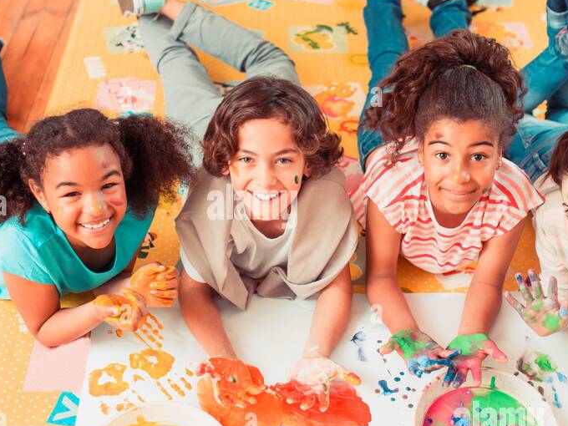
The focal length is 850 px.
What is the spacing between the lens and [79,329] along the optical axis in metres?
1.47

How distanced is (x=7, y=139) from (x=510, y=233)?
3.09ft

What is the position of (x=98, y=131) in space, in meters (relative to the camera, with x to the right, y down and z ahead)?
(-0.30, -0.13, 1.38)

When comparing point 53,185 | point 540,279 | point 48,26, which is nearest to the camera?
point 53,185

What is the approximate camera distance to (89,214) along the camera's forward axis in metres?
1.37

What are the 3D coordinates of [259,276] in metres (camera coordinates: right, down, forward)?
(-0.05, 0.12, 1.61)

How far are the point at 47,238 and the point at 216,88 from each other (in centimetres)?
73

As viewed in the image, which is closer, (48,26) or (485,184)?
(485,184)

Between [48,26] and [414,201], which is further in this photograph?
[48,26]

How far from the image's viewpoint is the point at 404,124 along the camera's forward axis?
5.04 feet

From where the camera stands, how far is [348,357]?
1540 mm

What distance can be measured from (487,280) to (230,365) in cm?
51

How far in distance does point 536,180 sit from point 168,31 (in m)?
1.00

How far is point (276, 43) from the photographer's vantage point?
89.7 inches

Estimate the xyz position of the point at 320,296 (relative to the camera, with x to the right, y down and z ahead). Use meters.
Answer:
(0.07, 0.16, 1.59)

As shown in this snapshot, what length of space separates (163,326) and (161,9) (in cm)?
92

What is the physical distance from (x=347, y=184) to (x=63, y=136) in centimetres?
60

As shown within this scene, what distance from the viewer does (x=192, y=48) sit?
2210 millimetres

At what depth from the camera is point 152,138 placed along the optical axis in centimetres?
147

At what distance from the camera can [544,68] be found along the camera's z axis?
74.6 inches

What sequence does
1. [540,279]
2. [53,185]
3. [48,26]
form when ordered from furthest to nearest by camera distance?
[48,26] > [540,279] > [53,185]

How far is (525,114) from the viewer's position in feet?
6.41
